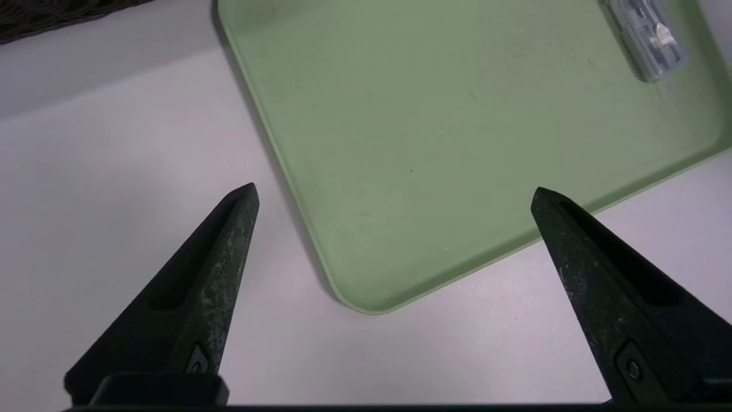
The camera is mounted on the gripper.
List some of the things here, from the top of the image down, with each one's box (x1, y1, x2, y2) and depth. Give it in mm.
- green tray: [218, 0, 732, 314], 281 mm
- clear plastic box: [608, 0, 689, 82], 301 mm

